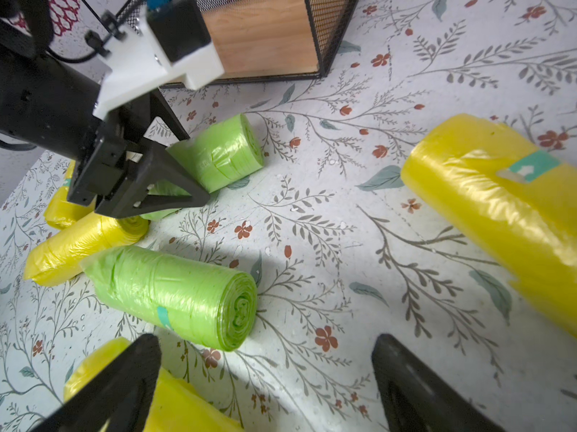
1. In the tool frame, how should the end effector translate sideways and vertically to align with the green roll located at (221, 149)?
4.0 cm to the left, 3.8 cm up
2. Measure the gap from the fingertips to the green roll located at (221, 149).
15.9 cm
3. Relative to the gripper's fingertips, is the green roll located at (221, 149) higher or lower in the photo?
higher
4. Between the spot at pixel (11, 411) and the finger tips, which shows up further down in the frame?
the spot at pixel (11, 411)
